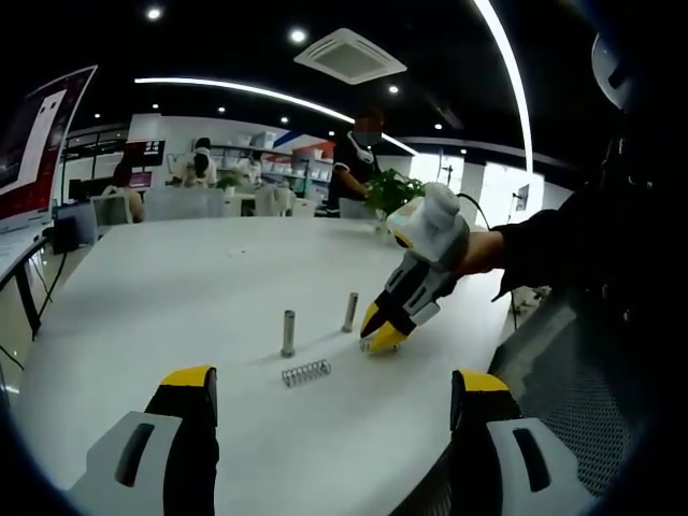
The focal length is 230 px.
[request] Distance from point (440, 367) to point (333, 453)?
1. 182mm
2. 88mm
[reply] 1.
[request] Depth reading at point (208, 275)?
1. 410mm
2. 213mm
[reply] 1.
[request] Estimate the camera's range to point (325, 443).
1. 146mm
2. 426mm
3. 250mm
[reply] 1.
